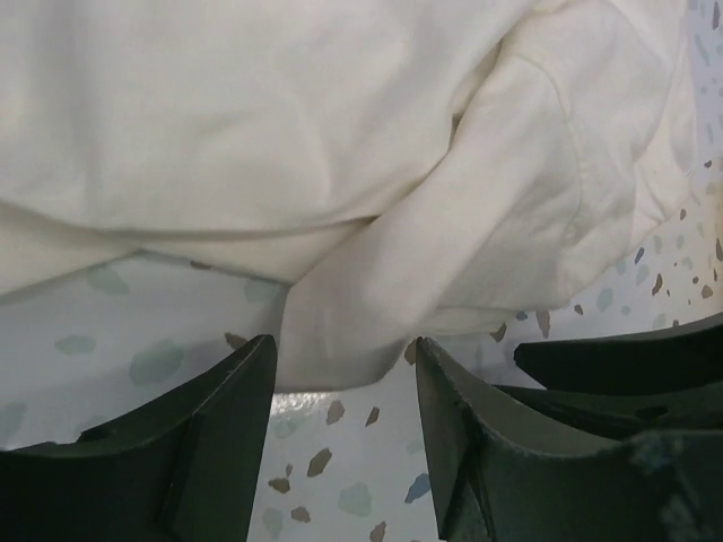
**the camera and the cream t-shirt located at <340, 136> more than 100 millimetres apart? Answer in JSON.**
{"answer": true}

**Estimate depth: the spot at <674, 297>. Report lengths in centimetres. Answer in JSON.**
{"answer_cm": 35}

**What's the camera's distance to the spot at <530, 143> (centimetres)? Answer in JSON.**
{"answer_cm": 19}

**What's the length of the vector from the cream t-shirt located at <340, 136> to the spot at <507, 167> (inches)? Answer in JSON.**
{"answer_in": 3}

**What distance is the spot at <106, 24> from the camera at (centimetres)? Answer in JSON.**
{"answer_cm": 12}

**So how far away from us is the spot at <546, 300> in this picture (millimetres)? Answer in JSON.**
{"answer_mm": 248}

